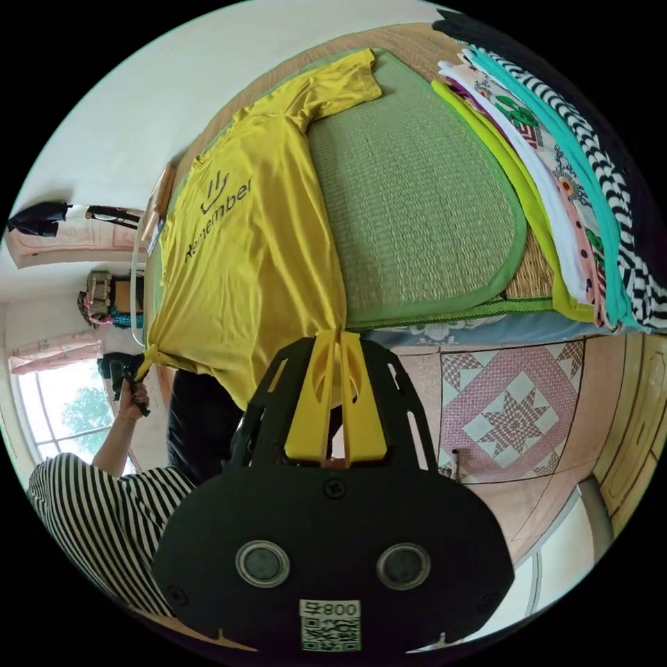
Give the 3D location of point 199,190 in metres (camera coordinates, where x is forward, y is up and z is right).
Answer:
(0.449, 0.513, -0.464)

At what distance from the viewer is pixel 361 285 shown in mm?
234

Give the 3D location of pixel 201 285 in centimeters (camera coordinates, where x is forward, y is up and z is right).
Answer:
(43.0, 14.3, -35.0)

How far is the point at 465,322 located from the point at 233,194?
538mm

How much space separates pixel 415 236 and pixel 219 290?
399 millimetres

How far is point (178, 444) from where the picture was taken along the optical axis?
48.1cm

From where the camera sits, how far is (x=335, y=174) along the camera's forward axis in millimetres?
229

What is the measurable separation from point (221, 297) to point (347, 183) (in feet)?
1.083

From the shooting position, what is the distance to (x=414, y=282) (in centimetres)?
20.4

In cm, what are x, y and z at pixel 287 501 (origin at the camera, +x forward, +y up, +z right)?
(4.1, -4.4, -1.3)

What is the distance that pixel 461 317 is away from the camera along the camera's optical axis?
0.193 meters

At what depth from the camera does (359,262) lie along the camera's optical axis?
231 mm

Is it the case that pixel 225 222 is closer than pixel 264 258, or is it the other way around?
pixel 264 258

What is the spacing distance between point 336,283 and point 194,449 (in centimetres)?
68.5

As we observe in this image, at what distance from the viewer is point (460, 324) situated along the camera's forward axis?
0.209m

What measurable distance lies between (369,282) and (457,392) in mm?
912

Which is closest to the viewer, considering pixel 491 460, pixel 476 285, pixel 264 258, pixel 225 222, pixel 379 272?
pixel 476 285

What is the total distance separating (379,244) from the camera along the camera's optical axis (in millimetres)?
217

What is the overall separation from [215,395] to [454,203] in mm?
740

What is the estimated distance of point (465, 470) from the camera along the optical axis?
32.66 inches

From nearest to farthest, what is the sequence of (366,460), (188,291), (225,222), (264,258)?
1. (366,460)
2. (264,258)
3. (225,222)
4. (188,291)

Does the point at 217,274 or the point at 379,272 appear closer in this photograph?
the point at 379,272

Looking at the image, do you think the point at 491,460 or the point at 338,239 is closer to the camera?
the point at 338,239
